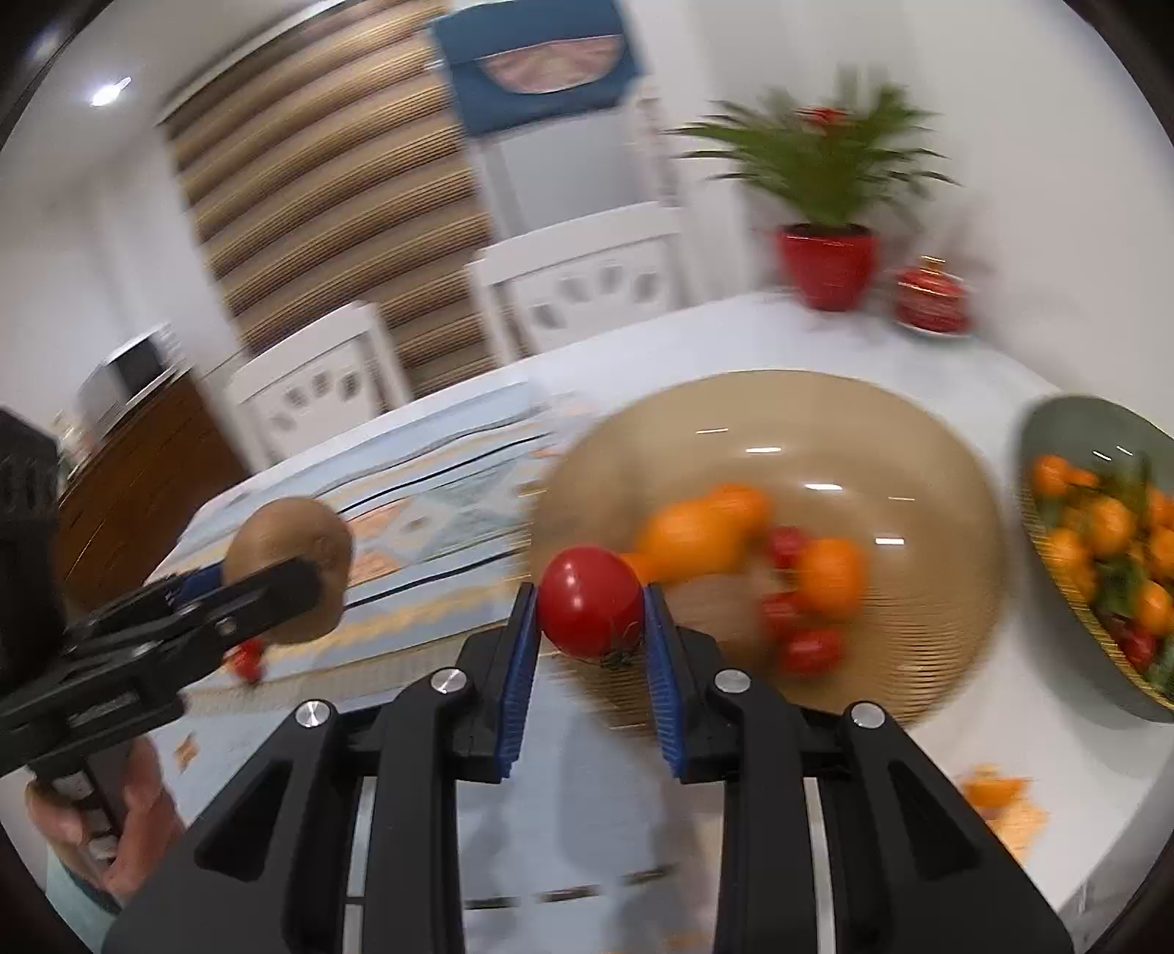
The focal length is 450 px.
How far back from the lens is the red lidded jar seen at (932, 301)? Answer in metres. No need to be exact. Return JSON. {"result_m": 0.38}
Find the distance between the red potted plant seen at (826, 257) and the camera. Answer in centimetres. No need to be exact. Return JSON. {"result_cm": 47}
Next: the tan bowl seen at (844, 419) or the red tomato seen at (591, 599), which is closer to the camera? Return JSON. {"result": "red tomato"}
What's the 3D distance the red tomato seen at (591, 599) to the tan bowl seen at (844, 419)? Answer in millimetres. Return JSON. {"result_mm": 257}
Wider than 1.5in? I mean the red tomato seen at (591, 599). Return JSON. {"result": false}
